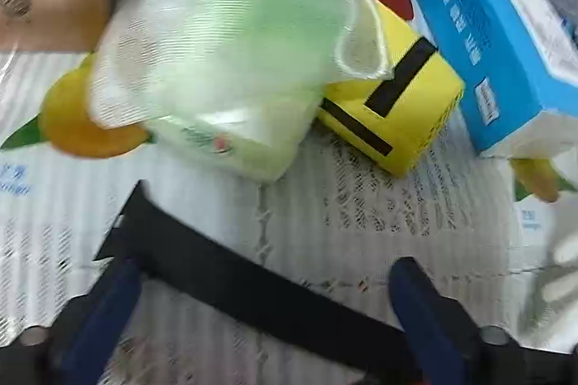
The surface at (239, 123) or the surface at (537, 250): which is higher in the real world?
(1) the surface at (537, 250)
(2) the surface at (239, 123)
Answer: (2) the surface at (239, 123)
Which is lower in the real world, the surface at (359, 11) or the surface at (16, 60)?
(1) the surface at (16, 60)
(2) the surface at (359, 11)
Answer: (1) the surface at (16, 60)
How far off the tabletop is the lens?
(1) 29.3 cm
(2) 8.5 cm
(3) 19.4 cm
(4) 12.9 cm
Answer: (4) 12.9 cm
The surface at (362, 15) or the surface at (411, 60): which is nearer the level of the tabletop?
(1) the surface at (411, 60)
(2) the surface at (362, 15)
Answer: (1) the surface at (411, 60)
